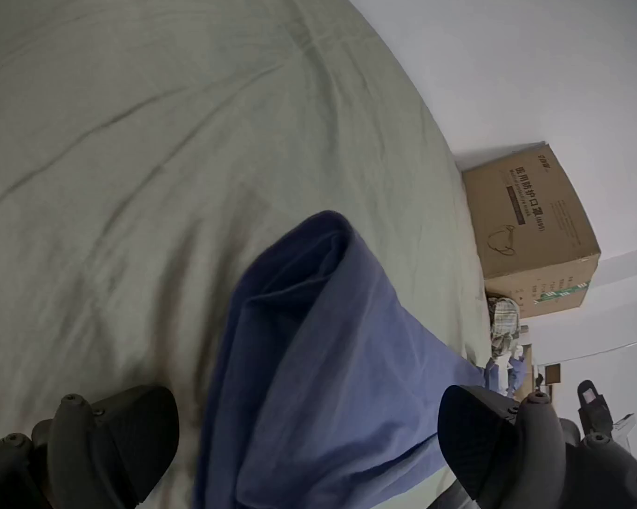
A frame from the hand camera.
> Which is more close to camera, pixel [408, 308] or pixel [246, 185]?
pixel [246, 185]
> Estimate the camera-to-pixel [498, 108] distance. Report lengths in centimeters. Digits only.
82.6
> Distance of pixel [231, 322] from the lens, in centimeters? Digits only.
10.2
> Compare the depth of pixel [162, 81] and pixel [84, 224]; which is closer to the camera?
pixel [84, 224]
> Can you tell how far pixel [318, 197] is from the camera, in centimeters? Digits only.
17.4
